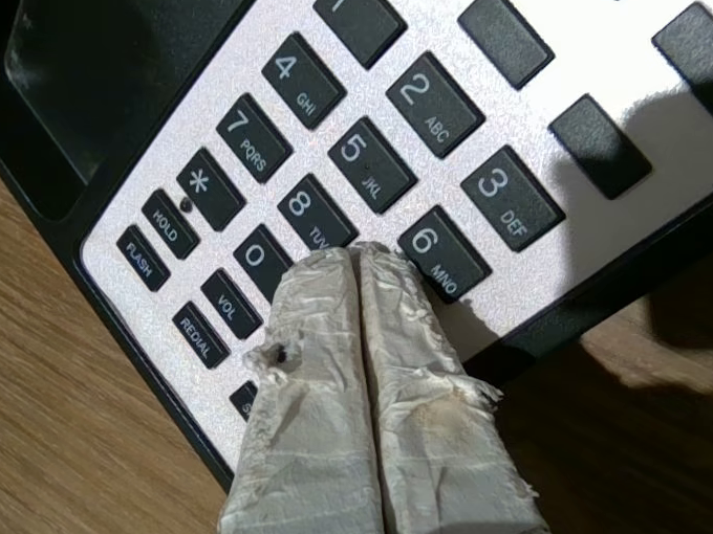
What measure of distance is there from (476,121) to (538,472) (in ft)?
0.281

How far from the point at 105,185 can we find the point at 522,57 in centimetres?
9.1

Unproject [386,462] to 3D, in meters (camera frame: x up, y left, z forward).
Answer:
(-0.024, -0.004, 0.084)

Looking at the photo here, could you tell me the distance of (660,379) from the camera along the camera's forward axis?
0.144 metres

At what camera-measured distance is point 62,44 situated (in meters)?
0.152

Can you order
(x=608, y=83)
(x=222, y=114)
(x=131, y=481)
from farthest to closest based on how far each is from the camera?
(x=131, y=481) → (x=222, y=114) → (x=608, y=83)

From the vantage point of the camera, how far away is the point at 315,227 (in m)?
0.124

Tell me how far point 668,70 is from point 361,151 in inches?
1.83

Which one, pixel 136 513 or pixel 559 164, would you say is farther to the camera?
pixel 136 513

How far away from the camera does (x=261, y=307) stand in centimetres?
13.4

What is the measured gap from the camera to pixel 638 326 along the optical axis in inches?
5.65

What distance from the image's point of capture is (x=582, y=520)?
0.499 ft

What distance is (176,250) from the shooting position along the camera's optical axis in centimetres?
13.8

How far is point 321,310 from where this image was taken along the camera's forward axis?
0.104 m

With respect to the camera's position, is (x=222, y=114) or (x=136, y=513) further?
(x=136, y=513)

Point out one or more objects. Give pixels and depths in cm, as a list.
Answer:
- keypad (418, 110): 11.1 cm

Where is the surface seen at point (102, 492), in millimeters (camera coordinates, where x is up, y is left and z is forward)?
(-71, 80, 201)

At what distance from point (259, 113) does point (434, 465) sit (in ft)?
0.232
